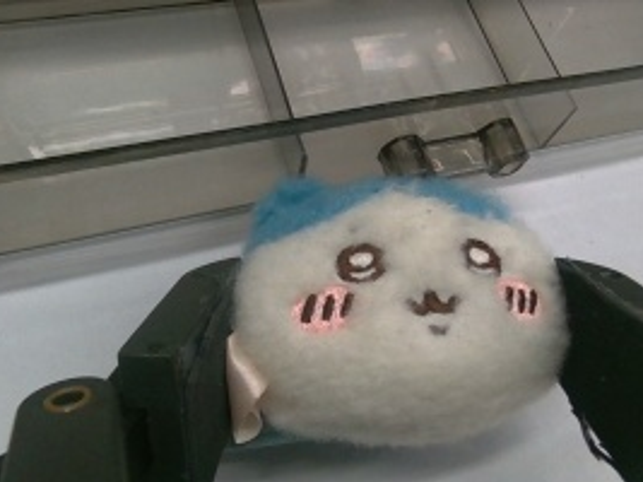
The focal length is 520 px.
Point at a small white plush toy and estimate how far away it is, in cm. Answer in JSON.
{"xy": [398, 341], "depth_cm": 7.1}
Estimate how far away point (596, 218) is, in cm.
14.3
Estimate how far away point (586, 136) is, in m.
0.149
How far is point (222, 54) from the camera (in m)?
0.145
